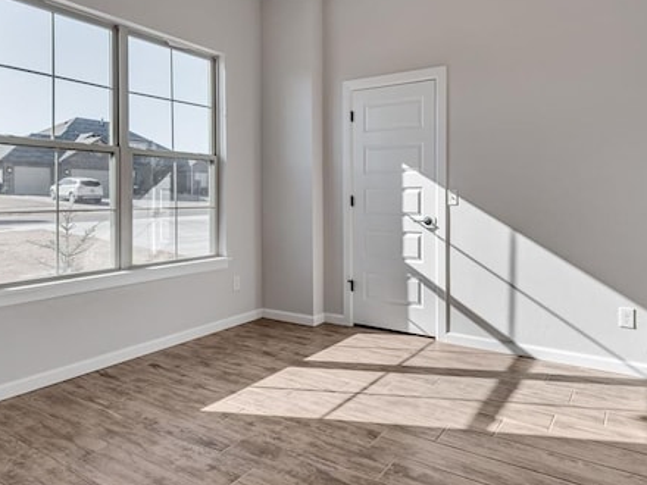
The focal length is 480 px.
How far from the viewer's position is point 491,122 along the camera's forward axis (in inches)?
138

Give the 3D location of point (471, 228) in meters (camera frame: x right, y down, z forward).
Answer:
(1.12, -0.11, 3.62)

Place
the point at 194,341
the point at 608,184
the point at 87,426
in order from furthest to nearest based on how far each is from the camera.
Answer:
the point at 194,341, the point at 608,184, the point at 87,426

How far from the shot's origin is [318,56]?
4.26 metres

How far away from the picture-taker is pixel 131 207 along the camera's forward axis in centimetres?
351

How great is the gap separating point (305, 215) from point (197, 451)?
2433 mm

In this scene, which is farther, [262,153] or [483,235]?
[262,153]

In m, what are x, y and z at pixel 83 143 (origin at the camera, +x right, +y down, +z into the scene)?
(-1.58, -0.66, 3.19)

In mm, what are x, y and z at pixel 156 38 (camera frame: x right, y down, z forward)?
(-1265, -1551, 3619)

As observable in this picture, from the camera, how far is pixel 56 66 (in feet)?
9.87

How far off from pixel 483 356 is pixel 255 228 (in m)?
2.28

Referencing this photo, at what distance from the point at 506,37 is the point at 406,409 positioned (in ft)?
8.64

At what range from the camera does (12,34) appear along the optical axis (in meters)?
2.80

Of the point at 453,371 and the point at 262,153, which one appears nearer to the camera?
the point at 453,371

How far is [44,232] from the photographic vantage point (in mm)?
3023

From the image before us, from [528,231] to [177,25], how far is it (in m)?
3.04

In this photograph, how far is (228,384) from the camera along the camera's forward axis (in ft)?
9.99

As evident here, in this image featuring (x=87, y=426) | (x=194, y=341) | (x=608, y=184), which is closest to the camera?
(x=87, y=426)

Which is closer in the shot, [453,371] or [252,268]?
[453,371]

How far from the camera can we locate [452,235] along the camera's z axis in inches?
146

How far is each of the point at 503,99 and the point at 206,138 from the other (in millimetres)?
2415

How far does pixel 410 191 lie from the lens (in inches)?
154

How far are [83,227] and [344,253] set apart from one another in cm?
210
